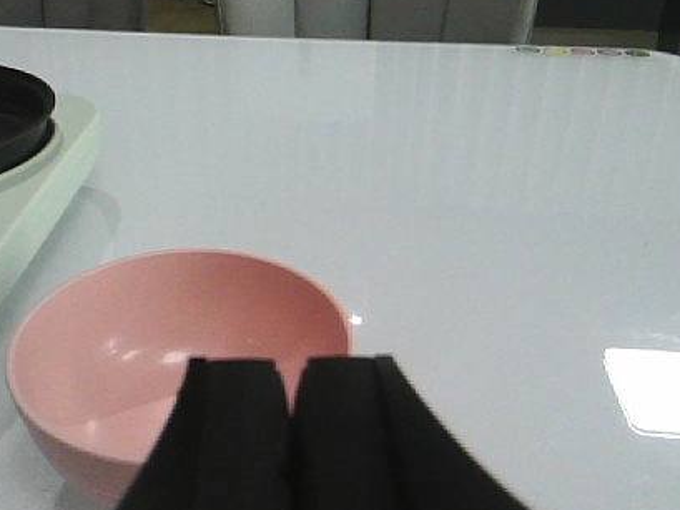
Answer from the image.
What's the z-distance of the point at column 276, row 22 from the camera, in millimetres? Roughly is fine. Digits only. Answer: 1261
is the point at column 549, row 178 behind the point at column 107, row 298 depth-wise
Return a boolean. Answer: true
Are the camera and the point at column 218, row 426 less than 40mm apart? Return a boolean. Answer: false
Estimate how far from the lens the point at column 331, row 20 is. Answer in millimetres. Roughly is fine. Digits only. Answer: 1312
Depth of the point at column 9, row 492 from the viewer, in millimetres? Roughly is fine. Digits only. Answer: 331
What distance separates the point at column 501, row 17 from the point at column 549, row 178, in millimetres? Roughly is fine. Digits only. Answer: 665
What's the depth to the point at column 501, row 17, in millimetres? Roughly is fine. Digits only. Answer: 1205
Estimate how far the point at column 107, row 298 lies from the point at column 218, row 426 in the physical scene. Answer in millimetres. Roughly is fine. Digits only. Answer: 280
